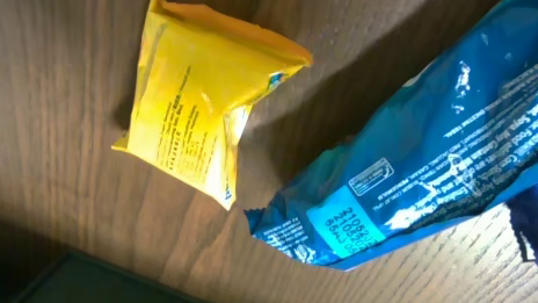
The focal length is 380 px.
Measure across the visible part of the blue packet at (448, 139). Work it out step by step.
Physical size: about 4.6 cm
Edges: (405, 85), (501, 203)
Size in pixels = sqrt((501 - 405)^2 + (203 - 85)^2) = 152 px
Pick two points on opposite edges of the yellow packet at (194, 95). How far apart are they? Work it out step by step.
Physical size: about 6.0 cm
Edges: (157, 166), (236, 20)
Size in pixels = sqrt((236 - 157)^2 + (166 - 20)^2) = 166 px
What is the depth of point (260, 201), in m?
0.182
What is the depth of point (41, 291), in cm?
21.3
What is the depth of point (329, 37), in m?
0.137
